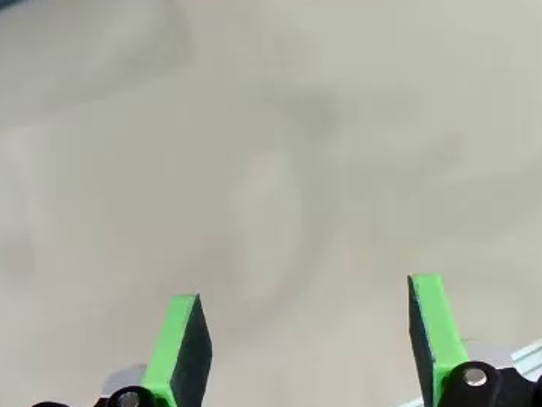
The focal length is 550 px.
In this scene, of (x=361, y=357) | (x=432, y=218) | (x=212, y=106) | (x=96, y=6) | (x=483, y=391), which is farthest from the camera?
(x=361, y=357)

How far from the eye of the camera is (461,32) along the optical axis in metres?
0.340

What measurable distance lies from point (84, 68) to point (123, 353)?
7.87 inches

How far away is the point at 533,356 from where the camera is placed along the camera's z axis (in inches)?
25.20

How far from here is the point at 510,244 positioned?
405 mm

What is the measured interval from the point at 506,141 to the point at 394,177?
92mm

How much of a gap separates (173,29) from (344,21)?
105mm

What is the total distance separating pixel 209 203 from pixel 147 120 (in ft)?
0.218

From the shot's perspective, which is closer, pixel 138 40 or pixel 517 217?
pixel 138 40

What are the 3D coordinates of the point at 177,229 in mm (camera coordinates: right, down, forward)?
(-60, 17, 353)

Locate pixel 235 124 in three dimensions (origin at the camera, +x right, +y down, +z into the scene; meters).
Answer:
(-0.022, -0.048, 0.336)

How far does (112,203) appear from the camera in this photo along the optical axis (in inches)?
13.36

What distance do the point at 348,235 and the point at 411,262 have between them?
0.056 meters

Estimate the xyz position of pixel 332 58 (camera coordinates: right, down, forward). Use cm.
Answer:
(3.8, -9.0, 33.2)

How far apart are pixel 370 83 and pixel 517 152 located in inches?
5.16

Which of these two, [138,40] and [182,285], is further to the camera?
[182,285]

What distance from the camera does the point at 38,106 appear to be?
31.1 cm

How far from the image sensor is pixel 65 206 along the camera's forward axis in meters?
0.335

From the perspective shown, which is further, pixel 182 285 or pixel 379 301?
pixel 379 301

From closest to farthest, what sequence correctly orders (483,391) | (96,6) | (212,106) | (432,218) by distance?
(483,391), (96,6), (212,106), (432,218)

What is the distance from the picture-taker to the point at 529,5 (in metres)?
0.341

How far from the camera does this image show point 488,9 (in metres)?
0.338

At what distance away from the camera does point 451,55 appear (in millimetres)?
344
